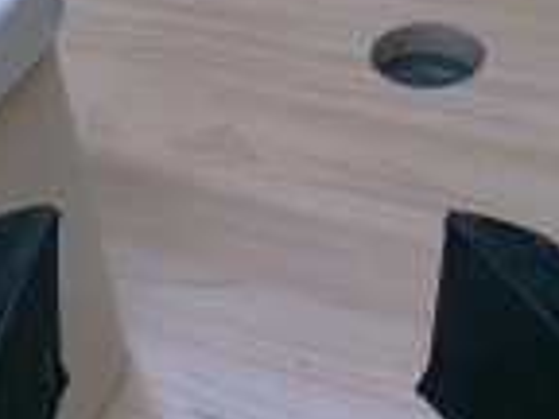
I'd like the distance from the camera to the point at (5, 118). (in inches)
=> Depth: 7.2 inches.
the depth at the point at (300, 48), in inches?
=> Roughly 15.9 inches.
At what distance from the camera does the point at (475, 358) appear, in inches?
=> Somewhere near 3.7 inches.
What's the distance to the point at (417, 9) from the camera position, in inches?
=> I'd say 16.5 inches.
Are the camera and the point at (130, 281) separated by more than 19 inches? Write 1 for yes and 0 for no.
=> 0
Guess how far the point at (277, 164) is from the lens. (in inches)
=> About 13.7 inches from the camera.
